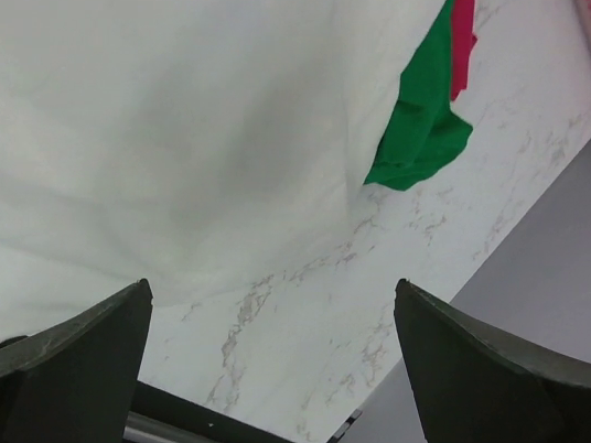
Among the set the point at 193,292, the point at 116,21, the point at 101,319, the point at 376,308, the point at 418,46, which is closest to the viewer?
the point at 101,319

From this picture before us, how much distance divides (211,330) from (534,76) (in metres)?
0.341

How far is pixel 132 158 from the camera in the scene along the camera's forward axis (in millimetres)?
189

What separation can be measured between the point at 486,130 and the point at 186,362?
12.26 inches

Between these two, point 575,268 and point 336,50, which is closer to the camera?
point 336,50

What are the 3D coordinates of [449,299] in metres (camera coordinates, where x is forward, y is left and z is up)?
(0.441, -0.155, -0.079)

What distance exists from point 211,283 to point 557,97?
0.356 m

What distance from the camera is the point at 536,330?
0.445 metres

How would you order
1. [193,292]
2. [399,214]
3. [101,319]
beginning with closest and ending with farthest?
1. [101,319]
2. [193,292]
3. [399,214]

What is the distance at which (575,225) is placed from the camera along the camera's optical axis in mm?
476

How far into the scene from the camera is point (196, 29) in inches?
6.61

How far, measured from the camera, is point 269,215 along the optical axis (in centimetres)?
21.8

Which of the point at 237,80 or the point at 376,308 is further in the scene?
the point at 376,308

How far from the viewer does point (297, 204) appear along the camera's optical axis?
0.220 m

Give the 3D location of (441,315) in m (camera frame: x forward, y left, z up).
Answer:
(0.109, -0.036, -0.024)

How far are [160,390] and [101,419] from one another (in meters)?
0.240

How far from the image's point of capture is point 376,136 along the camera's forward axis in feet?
0.801

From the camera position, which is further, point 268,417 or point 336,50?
point 268,417

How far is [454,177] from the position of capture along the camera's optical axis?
378 mm

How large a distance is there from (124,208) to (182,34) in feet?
0.275

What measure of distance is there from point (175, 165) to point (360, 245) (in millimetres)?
201

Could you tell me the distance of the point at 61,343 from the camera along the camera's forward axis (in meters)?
0.088

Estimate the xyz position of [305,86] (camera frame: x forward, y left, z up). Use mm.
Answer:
(183, -4, 57)
